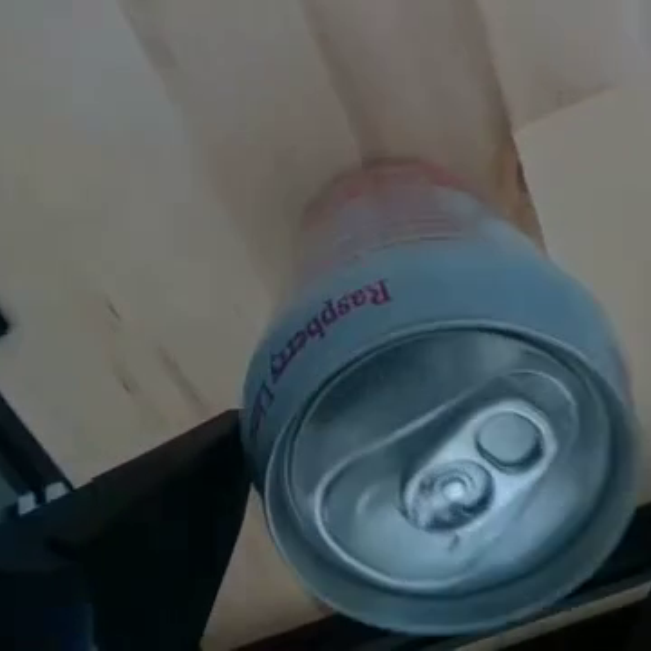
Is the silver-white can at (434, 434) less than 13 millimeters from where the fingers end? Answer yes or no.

No

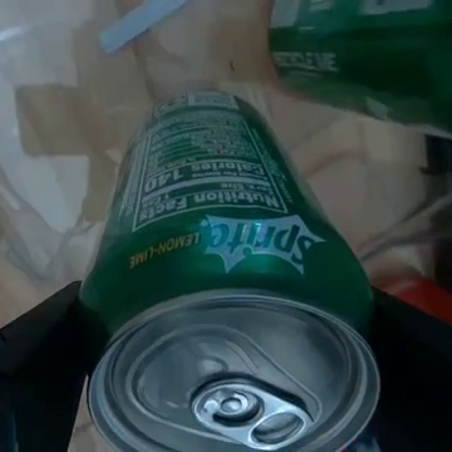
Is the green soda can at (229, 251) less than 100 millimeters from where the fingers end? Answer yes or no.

Yes

